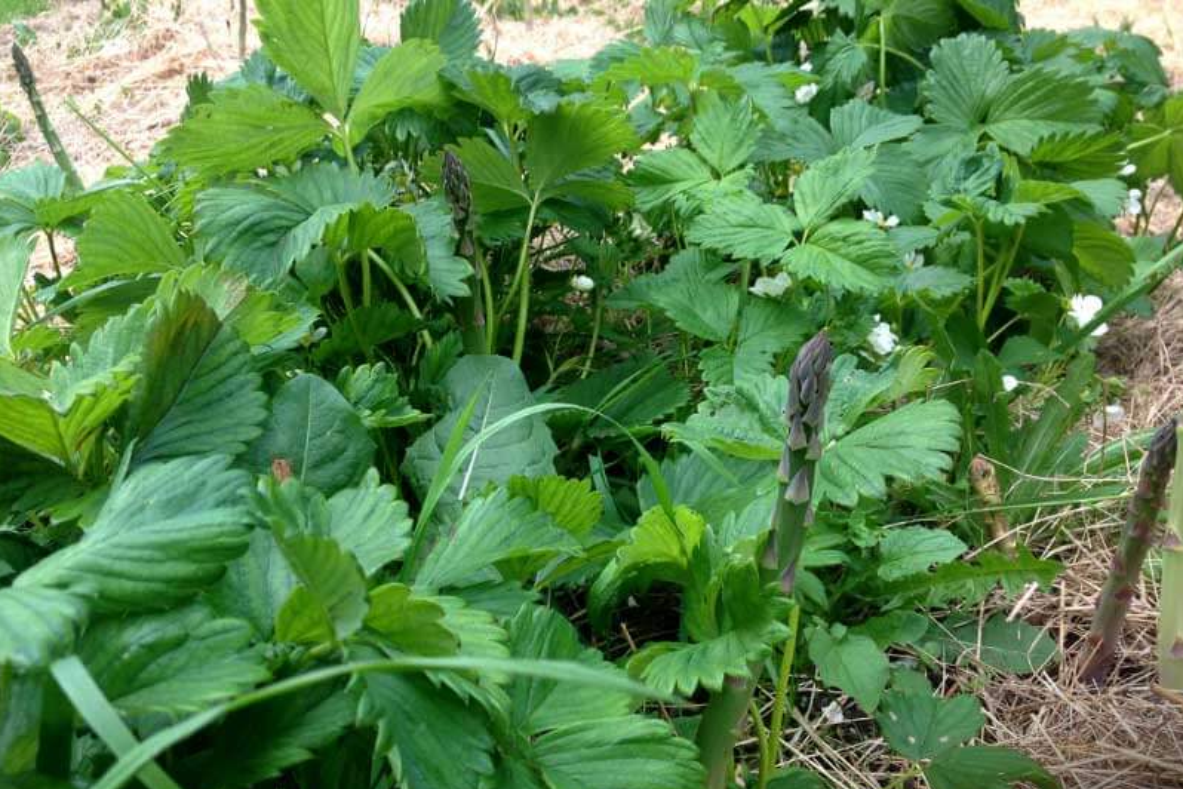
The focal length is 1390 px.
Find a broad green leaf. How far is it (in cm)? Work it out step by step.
Pixel: (156, 536)
Endpoints: (20, 586), (245, 485)
Size in the image = √((245 − 20)² + (586 − 485)²) = 247 px
Physical size ≈ 6.1 cm
Depth = focal length × physical size ÷ size in the image = 1390 × 6.1 ÷ 247 = 34.3 cm
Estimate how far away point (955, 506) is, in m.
0.618
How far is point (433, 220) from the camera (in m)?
0.577
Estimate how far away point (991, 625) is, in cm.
57.0
